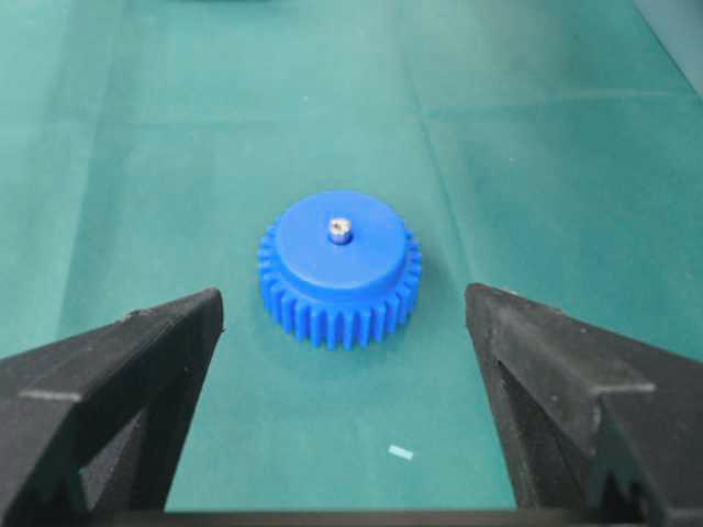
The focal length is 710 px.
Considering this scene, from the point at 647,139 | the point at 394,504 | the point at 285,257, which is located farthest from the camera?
the point at 647,139

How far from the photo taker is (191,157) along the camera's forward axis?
48.3 cm

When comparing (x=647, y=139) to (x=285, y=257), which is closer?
(x=285, y=257)

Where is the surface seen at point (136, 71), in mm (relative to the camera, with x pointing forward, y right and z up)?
(545, -160, 154)

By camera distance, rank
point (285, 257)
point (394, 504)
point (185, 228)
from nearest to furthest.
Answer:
point (394, 504), point (285, 257), point (185, 228)

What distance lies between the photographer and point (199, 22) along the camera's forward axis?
1.946ft

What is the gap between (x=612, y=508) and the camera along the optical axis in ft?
0.308

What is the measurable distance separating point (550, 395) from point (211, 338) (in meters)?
0.071

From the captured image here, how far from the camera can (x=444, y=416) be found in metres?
0.364

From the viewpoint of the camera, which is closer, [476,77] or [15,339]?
[15,339]

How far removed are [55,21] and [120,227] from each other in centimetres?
25.3

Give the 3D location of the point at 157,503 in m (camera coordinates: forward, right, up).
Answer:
(0.121, -0.032, -0.039)

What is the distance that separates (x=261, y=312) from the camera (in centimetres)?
40.4

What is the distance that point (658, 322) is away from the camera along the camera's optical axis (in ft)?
1.330

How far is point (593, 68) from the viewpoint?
56.6 cm

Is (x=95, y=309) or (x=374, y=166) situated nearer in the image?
(x=95, y=309)

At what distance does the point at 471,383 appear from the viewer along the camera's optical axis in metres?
0.377

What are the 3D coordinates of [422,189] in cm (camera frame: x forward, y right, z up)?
(47.0, 5.0, 5.5)

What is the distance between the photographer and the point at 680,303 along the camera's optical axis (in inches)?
16.34

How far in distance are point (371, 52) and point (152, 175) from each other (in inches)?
8.32

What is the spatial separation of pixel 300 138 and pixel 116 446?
0.397m

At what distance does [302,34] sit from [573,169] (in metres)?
0.249

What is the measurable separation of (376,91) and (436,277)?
183 mm
